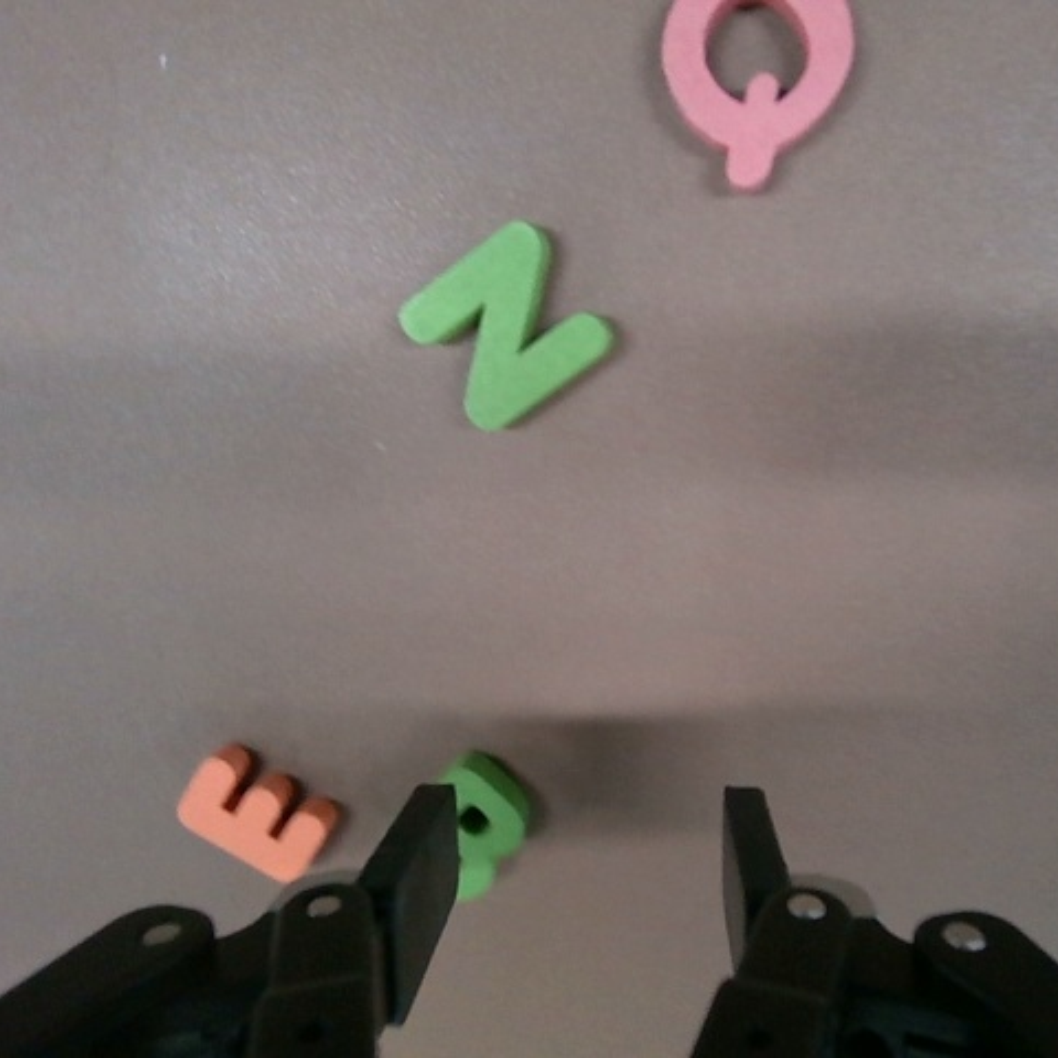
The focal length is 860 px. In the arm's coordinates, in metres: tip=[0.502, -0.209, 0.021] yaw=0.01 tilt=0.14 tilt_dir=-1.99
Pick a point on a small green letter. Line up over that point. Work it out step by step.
Small green letter: at (481, 821)
Spot straight below the gripper: (601, 784)
Gap right in the picture ≈ -0.028 m
Gap up in the picture ≈ -0.008 m
Picture right, in the arm's axes = (cos(yaw), sin(yaw)) = (cos(0.01), sin(0.01)) = (1.000, 0.010)
Picture up, in the arm's axes = (-sin(yaw), cos(yaw)) = (-0.010, 1.000)
Move = gap right × picture right + gap up × picture up = -0.028 × (1.000, 0.010) + (-0.008) × (-0.010, 1.000) = (-0.028, -0.008) m
New position = tip + move = (0.502, -0.209) + (-0.028, -0.008) = (0.474, -0.217) m
Distance to move = √((-0.028)² + (-0.008)²) = 0.029 m
Lined up already (within 0.02 m)? 0.029 ≥ 0.02, so no
